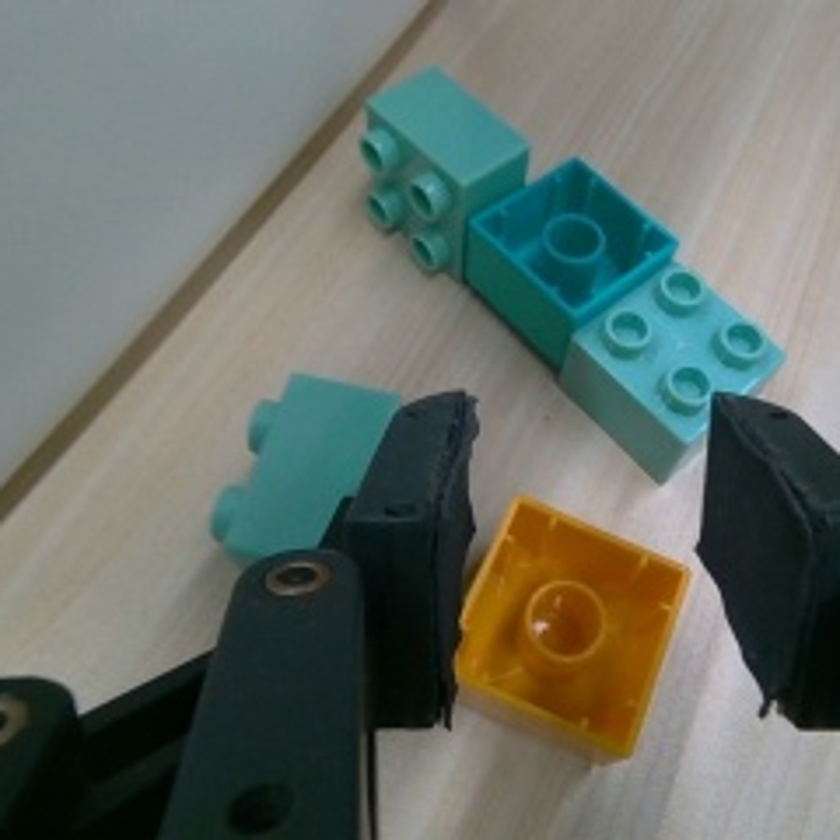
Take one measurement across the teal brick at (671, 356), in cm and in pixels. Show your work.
Actual size: about 3.6 cm
Edge pixels: (602, 426), (725, 303)
Size in pixels = sqrt((725 - 602)^2 + (426 - 303)^2) = 174 px
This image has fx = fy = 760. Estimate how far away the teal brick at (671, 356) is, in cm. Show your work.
Distance = focal length * actual size / size in pixels = 760 * 3.6 / 174 = 15.7 cm
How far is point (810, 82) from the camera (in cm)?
22.4
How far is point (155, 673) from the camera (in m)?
0.13
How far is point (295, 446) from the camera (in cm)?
11.1
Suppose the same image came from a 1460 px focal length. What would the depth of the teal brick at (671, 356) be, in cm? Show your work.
Distance = focal length * actual size / size in pixels = 1460 * 3.6 / 174 = 30.2 cm
